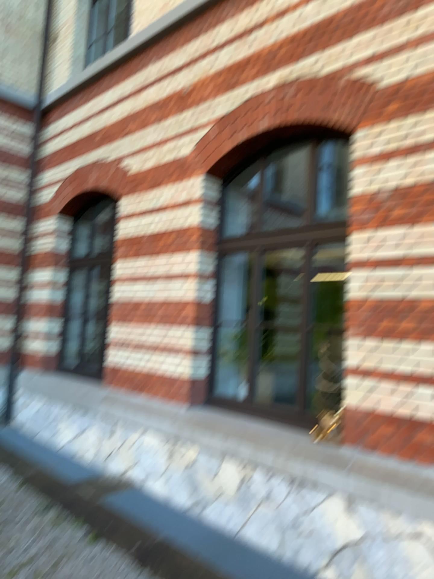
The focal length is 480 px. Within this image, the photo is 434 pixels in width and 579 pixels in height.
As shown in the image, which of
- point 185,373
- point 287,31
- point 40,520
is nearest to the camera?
point 40,520

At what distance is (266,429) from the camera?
158 inches

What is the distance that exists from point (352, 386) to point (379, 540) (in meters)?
0.98

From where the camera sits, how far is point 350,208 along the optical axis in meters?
3.54

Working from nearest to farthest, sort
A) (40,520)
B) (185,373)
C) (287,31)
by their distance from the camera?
(40,520) < (287,31) < (185,373)

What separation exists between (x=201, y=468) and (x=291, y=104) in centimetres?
329

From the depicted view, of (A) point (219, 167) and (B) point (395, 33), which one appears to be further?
(A) point (219, 167)

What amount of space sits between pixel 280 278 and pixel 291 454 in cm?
152

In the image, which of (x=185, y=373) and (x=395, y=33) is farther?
(x=185, y=373)

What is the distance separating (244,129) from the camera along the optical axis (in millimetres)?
4570

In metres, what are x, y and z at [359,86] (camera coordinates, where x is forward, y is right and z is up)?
(3.66, 1.10, 1.52)

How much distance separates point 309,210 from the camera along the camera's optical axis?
13.6 feet

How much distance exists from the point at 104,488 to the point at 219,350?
5.43ft

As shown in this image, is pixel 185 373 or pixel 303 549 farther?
pixel 185 373

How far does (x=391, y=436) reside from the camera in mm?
3174

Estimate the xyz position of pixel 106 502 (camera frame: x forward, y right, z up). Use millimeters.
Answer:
(4133, -956, -1903)

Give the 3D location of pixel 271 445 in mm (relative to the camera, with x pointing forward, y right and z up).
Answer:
(3859, 448, -1318)

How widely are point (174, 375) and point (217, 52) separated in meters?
3.34

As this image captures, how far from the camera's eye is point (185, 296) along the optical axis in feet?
16.0

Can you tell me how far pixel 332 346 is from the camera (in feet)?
12.6

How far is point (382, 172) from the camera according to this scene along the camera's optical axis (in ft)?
11.3

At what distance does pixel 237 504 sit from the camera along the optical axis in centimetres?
384

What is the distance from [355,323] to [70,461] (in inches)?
123
